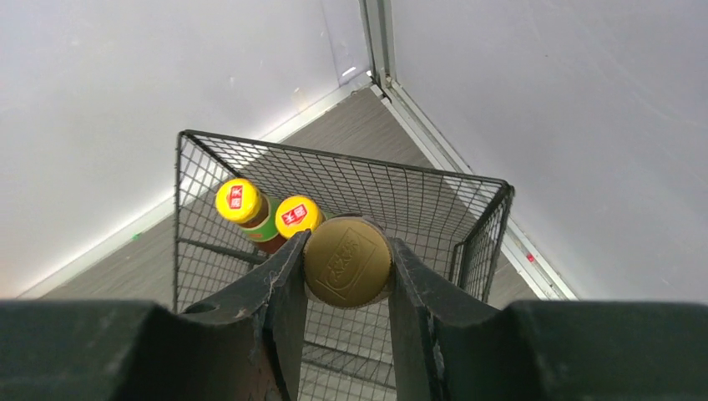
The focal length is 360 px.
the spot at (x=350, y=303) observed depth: 115 mm
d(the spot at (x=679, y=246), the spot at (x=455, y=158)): 294 mm
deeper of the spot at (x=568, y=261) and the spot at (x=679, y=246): The spot at (x=568, y=261)
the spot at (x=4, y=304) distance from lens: 33 mm
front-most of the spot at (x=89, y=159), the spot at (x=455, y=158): The spot at (x=89, y=159)
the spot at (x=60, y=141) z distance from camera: 384 mm
